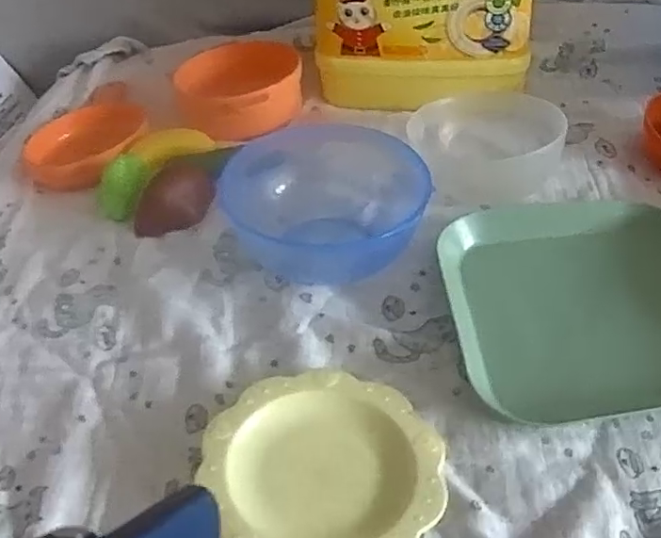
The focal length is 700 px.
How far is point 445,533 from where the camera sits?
0.814 feet

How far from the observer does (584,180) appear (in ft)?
1.326

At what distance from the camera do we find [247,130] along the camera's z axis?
46.2 cm

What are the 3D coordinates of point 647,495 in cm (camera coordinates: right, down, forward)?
(12.5, 9.0, 24.9)

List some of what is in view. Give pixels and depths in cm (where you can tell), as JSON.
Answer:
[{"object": "green square plate", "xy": [597, 306], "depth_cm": 32.9}, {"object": "small yellow scalloped plate", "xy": [325, 472], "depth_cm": 27.4}, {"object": "blue clear bowl", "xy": [328, 214]}]

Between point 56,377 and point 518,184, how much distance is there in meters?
0.266

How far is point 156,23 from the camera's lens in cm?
62.1

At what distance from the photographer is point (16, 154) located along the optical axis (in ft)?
1.631

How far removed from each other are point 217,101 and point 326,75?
0.279ft

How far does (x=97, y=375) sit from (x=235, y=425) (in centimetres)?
9.3

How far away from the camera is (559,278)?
0.345m

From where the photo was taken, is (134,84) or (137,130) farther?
(134,84)

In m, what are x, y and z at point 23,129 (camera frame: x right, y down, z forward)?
(-0.253, -0.115, 0.525)

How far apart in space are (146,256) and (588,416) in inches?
9.90

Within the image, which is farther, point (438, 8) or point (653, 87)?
point (653, 87)

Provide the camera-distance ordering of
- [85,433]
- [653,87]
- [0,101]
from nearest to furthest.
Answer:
[85,433] → [653,87] → [0,101]

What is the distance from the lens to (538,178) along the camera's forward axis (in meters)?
0.375

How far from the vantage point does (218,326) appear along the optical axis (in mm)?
346
